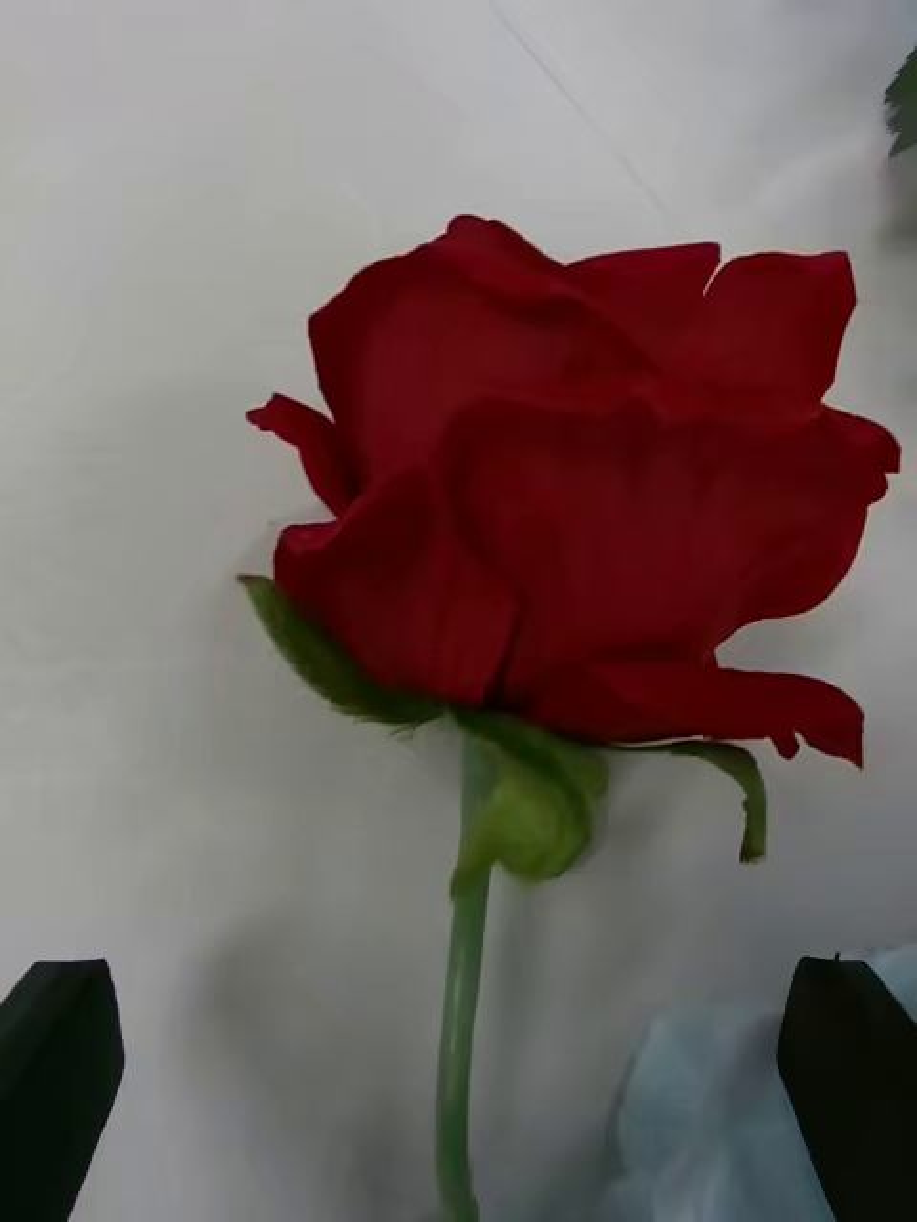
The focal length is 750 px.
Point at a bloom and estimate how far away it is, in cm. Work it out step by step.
Position in the image: (574, 501)
Edges: (546, 727), (592, 258)
Apparent span = sqrt((592 - 546)^2 + (727 - 258)^2) = 471 px
True span ≈ 5.5 cm
Depth = focal length * true span / apparent span = 750 * 5.5 / 471 = 8.8 cm
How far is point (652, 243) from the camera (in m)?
0.164
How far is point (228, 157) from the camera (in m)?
0.157
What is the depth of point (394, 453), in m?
0.087
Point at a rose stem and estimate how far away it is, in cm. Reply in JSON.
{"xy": [459, 1032], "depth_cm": 13.2}
